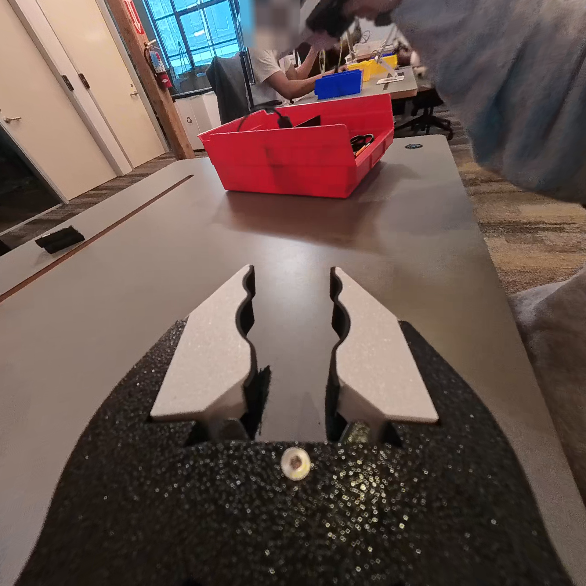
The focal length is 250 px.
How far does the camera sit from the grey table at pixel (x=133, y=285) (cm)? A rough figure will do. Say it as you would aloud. Thirty-one centimetres
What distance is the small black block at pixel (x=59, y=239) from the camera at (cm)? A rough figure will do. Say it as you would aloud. Forty-two centimetres
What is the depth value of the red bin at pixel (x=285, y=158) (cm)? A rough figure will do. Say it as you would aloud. Thirty-eight centimetres
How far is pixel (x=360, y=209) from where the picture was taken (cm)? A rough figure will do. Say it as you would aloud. Thirty-six centimetres
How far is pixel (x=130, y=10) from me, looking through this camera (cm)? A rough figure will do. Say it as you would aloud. Two hundred forty-seven centimetres
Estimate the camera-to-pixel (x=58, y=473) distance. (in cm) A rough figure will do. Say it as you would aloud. Sixteen centimetres
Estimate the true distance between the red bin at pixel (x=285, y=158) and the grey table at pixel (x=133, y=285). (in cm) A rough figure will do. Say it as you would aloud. Twenty-nine centimetres
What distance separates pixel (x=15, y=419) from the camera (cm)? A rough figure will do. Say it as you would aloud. Twenty centimetres
